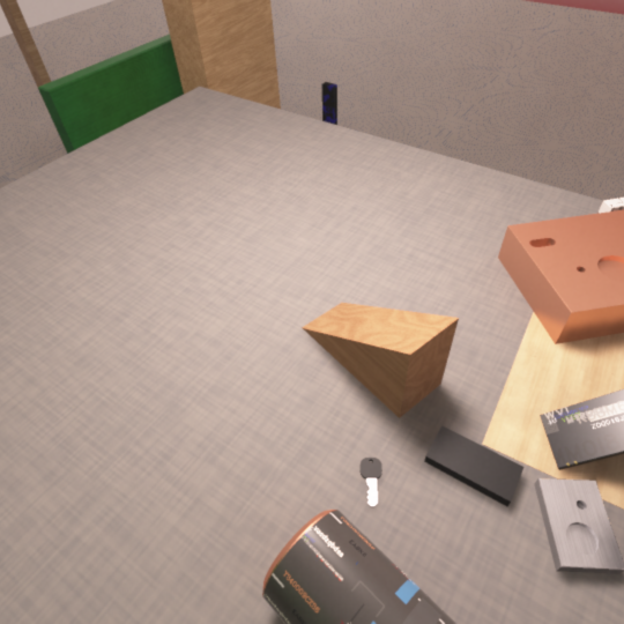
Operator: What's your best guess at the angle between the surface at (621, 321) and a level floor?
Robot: 90°
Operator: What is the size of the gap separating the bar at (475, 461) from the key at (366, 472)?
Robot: 0.037 m
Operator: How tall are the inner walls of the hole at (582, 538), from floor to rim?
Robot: 0.004 m
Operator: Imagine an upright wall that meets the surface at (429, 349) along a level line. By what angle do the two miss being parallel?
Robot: 1°
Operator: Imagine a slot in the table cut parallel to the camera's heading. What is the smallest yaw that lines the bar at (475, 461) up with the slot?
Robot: 53°
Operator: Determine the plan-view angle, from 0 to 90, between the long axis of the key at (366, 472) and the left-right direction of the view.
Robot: 87°
